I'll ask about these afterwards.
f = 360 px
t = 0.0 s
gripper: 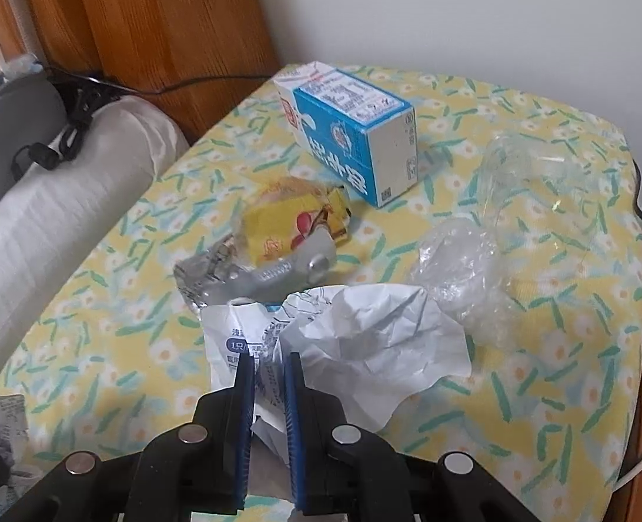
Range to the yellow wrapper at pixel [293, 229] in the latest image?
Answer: 19.6 centimeters.
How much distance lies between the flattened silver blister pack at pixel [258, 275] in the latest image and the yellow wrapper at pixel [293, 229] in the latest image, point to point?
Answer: 4.3 centimeters.
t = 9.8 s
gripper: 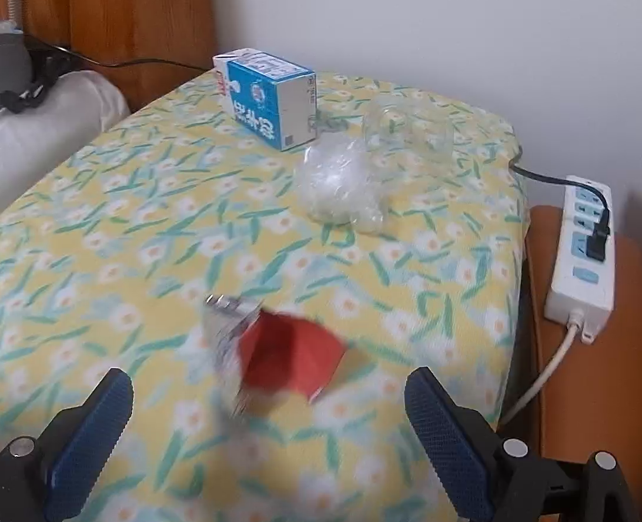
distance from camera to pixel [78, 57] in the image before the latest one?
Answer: 31.5 centimeters.
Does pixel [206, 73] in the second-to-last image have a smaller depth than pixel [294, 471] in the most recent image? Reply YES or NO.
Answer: NO.
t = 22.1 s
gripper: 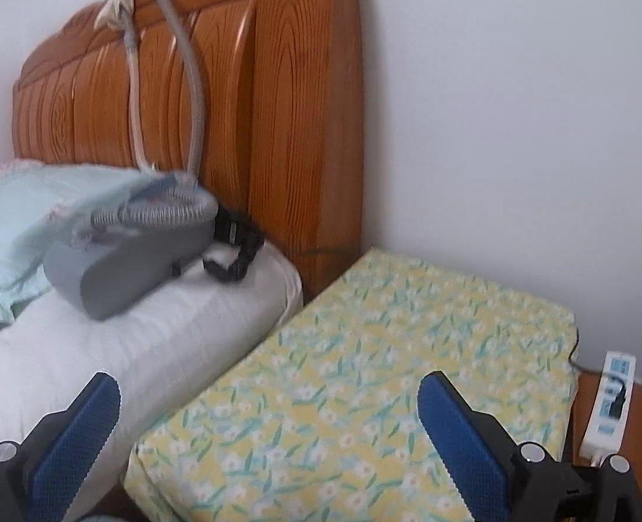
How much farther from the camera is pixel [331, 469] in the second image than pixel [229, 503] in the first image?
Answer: 7.6 centimeters.
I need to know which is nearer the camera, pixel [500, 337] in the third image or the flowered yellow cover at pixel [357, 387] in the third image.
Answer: The flowered yellow cover at pixel [357, 387] in the third image.
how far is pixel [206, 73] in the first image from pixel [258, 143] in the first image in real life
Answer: 12.0 centimeters.
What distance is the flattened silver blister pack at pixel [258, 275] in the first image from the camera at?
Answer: 16.2 centimeters.
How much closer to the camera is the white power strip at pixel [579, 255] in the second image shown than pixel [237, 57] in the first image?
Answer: 11.4 centimeters.
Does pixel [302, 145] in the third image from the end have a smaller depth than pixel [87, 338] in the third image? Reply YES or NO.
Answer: YES.
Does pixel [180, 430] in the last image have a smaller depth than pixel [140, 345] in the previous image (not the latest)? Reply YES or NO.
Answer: NO.
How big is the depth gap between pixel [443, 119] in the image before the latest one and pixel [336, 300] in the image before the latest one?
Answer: 15.8 centimeters.
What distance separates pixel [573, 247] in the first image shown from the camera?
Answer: 19.3 centimeters.
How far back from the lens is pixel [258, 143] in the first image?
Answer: 30.4 centimeters.
